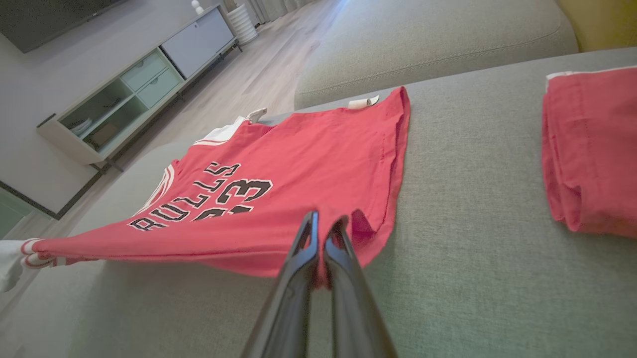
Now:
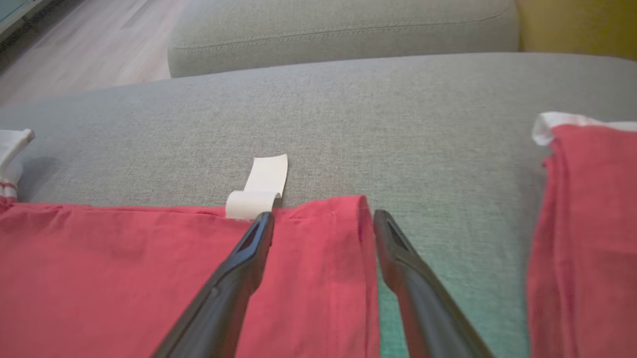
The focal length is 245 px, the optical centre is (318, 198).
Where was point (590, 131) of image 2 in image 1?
[569, 75]
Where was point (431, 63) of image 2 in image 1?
[488, 71]
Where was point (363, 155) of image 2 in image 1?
[439, 121]
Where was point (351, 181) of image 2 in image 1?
[431, 133]
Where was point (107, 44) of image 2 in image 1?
[233, 105]
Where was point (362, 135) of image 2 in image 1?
[438, 112]
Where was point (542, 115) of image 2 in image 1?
[546, 76]
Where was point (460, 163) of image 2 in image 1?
[504, 117]
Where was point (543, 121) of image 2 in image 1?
[547, 79]
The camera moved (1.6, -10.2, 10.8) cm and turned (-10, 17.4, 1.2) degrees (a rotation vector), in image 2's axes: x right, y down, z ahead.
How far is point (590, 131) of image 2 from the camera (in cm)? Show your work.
Same point in image 1: (569, 75)
Lens distortion: too large to triangulate
Estimated depth ≈ 9.7 cm
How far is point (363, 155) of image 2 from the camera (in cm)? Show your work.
Same point in image 1: (439, 121)
Lens distortion: small
Without the rotation = (439, 121) rotated by (10, -17.4, -1.2) degrees = (359, 79)
Parallax in y = 79 − 155 = -76 px
Pixels from centre = 79 − 198 = -119 px
Depth = (focal length × move down − pixels from centre × move ahead) ÷ parallax = (245 × (-10.2) − (-119) × 10.8) ÷ (-76) = (-2499 − (-1285.2)) ÷ (-76) = -1213.8 ÷ (-76) = 16.0 cm
